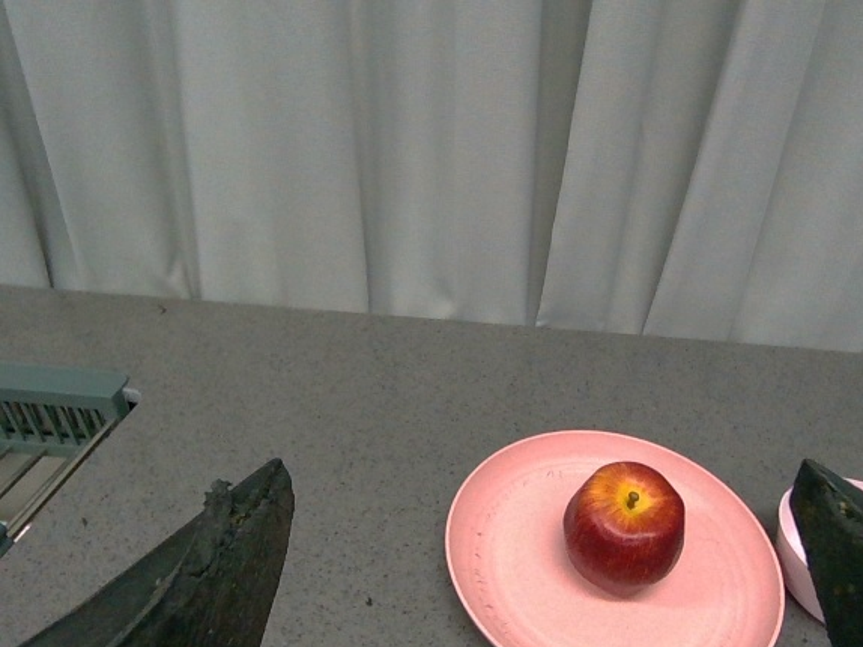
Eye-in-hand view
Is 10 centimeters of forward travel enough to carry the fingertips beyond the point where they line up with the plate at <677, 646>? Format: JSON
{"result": false}
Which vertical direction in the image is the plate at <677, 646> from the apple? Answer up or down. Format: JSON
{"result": "down"}
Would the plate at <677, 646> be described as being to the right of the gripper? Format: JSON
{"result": true}
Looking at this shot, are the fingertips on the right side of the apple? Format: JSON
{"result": false}
